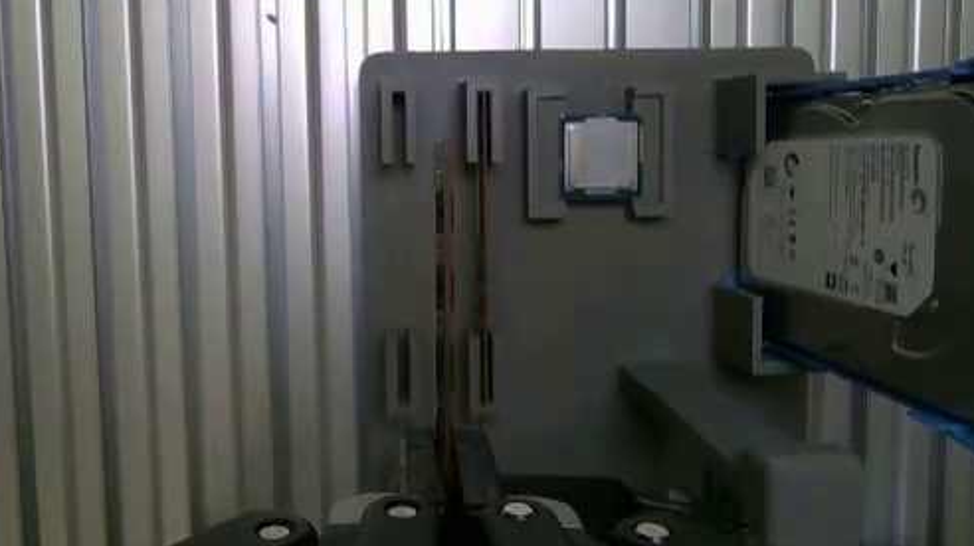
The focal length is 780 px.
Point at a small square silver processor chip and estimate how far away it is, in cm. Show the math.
Pixel: (602, 143)
Edges: (601, 117), (601, 196)
Size in pixels = 196 - 117 = 79 px
Actual size ~ 3.5 cm
Distance = focal length * actual size / size in pixels = 780 * 3.5 / 79 = 34.6 cm
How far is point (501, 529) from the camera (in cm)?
11.0
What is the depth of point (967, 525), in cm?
37.9
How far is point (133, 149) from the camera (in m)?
0.354
